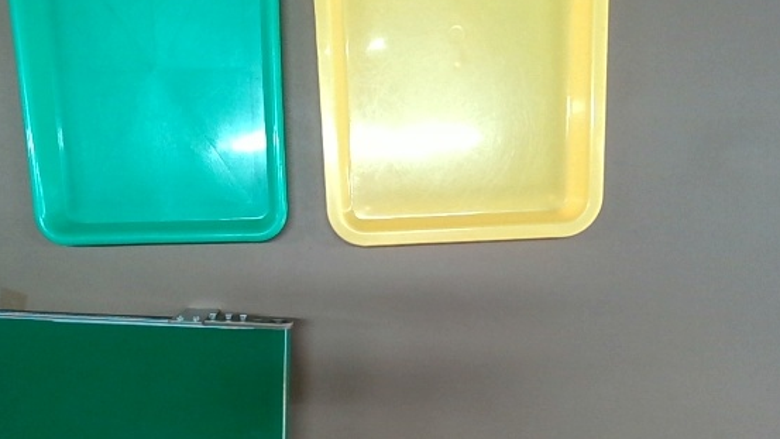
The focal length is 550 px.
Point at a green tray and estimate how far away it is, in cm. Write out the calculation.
Position in the image: (148, 57)
Edge pixels: (23, 103), (281, 95)
Apparent size = √((281 - 23)² + (103 - 95)²) = 258 px
True size ≈ 25.0 cm
Depth = focal length × true size / apparent size = 550 × 25.0 / 258 = 53.3 cm
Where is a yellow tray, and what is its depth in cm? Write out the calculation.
Position in the image: (463, 65)
Edge pixels: (322, 102), (604, 102)
Apparent size = 604 - 322 = 282 px
True size ≈ 26.3 cm
Depth = focal length × true size / apparent size = 550 × 26.3 / 282 = 51.3 cm
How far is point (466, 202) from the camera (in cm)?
55.0
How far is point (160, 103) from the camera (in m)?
0.541
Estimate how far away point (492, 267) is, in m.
0.560
